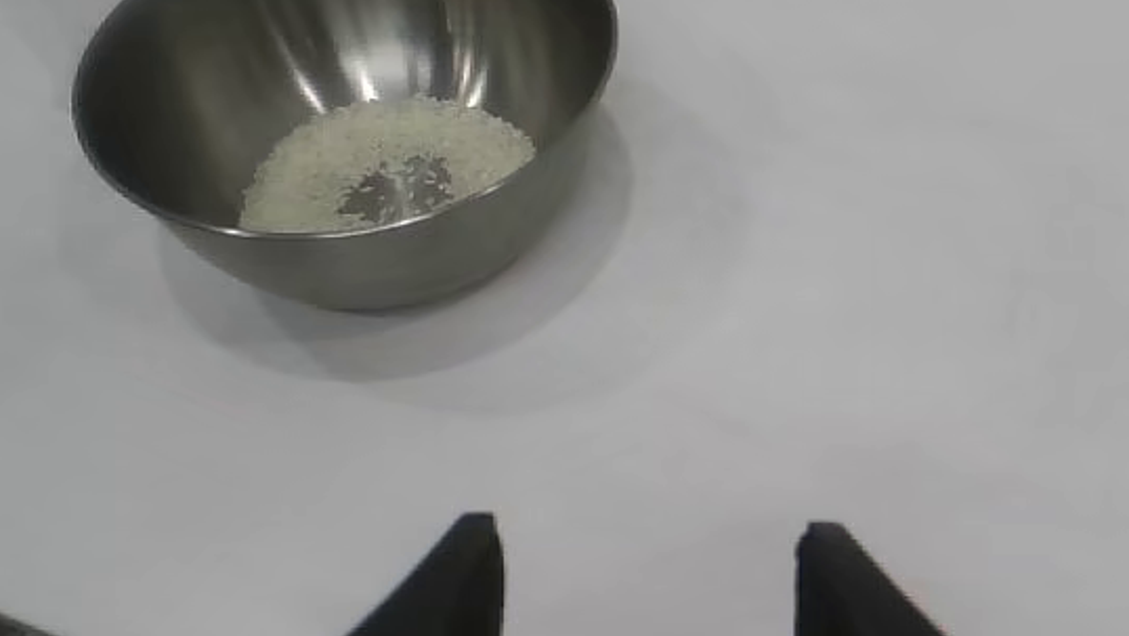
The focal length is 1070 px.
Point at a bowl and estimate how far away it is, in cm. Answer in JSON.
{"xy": [309, 11], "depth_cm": 37.5}
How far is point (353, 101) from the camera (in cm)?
38.5
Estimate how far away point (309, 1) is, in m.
0.374
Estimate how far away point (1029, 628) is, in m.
0.266
